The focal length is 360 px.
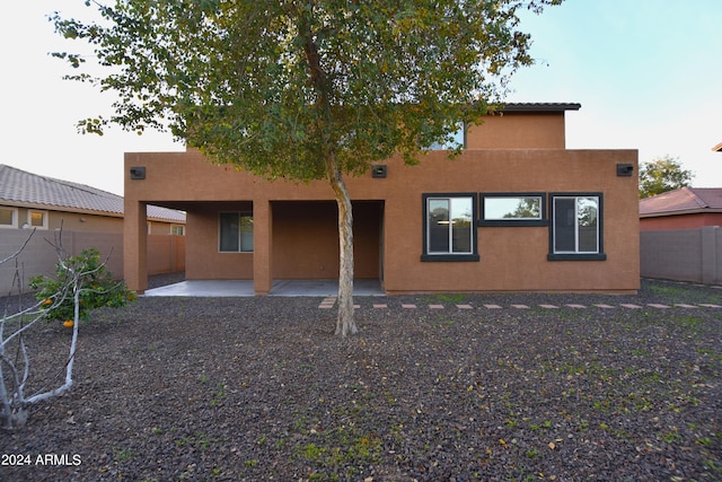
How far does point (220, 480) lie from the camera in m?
2.22

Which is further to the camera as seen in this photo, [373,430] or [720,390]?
[720,390]

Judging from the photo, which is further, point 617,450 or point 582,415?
point 582,415

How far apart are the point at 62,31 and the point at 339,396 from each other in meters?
5.30

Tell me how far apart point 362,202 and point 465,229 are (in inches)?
115

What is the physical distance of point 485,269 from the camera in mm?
9445

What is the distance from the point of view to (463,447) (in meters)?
2.54

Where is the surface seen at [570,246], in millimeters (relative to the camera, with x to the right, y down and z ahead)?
(5477, 148, 9461)

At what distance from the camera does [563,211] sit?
9.48 meters

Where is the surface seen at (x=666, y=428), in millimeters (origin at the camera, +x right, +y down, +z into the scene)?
(2340, 1436, 2771)

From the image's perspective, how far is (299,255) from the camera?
42.1 ft

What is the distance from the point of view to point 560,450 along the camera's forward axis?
2492 mm

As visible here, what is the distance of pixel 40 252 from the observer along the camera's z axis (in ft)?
35.1

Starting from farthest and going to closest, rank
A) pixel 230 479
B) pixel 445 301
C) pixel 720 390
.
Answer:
pixel 445 301 → pixel 720 390 → pixel 230 479

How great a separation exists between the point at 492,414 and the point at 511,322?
12.1ft

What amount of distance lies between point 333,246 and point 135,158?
6.33 m

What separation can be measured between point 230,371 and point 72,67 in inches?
169

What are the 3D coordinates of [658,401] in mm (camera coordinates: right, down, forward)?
(2658, 1432, 3232)

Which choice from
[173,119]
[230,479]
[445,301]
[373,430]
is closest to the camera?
[230,479]

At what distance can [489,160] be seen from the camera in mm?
9430

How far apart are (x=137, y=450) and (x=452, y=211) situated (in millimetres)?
8326

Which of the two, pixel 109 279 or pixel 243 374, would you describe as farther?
pixel 109 279

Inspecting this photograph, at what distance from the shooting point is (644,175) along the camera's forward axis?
28.8m
